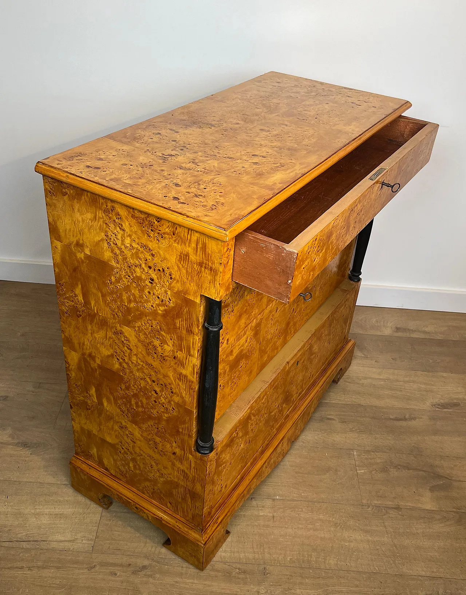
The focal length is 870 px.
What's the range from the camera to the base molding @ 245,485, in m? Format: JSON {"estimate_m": 2.147}
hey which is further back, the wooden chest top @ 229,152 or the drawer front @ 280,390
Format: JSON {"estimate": "drawer front"}
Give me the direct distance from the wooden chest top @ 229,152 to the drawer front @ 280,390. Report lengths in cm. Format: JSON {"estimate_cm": 64.7}
